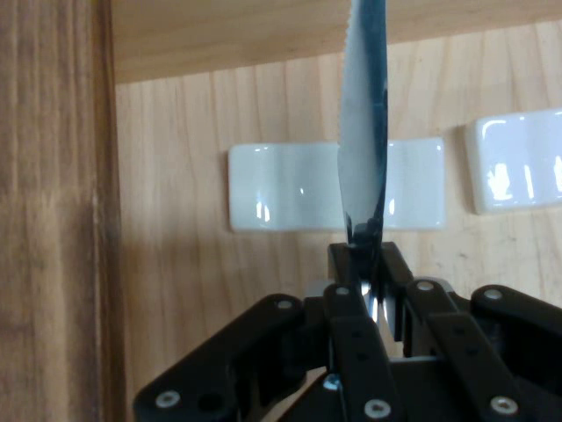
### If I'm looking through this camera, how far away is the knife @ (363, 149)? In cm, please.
17 centimeters

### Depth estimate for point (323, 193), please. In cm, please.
25 centimeters

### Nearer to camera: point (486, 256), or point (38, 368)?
point (38, 368)

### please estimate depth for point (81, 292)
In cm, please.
17 centimeters

